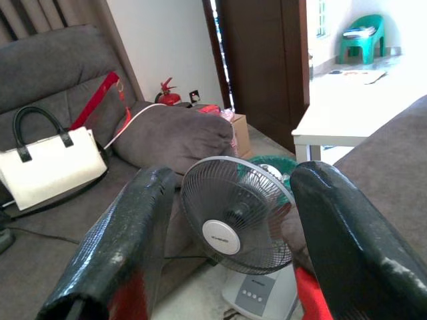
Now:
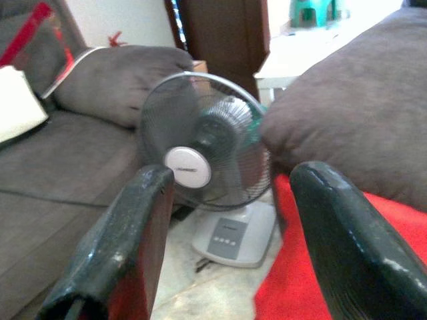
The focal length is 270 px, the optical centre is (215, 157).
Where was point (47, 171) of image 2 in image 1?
hidden
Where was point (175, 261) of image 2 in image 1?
[204, 306]
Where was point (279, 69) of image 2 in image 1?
[316, 126]
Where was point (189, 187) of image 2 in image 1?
[222, 252]
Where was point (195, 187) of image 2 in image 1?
[226, 253]
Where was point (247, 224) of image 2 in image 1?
[274, 281]
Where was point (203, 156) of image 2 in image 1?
[234, 229]
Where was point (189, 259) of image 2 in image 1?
[217, 307]
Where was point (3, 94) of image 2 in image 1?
[75, 149]
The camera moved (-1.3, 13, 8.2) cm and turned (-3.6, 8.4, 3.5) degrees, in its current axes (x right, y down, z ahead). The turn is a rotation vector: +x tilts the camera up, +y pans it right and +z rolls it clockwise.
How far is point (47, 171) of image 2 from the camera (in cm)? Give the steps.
Same point in image 1: hidden, so can't triangulate
Estimated depth ≈ 60.9 cm
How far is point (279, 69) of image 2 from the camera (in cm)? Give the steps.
Same point in image 1: (316, 126)
Lens distortion: small
Without the rotation = (316, 126) rotated by (3.6, -8.4, -3.5) degrees = (271, 106)
Disparity in y = 106 − 69 = 37 px
Pixels from centre = 106 − 157 = -51 px
Depth = (focal length × move down − pixels from centre × move ahead) / disparity = (270 × 13 − (-51) × 8.2) / 37 = (3510 − (-418.2)) / 37 = 3928.2 / 37 = 106.2 cm
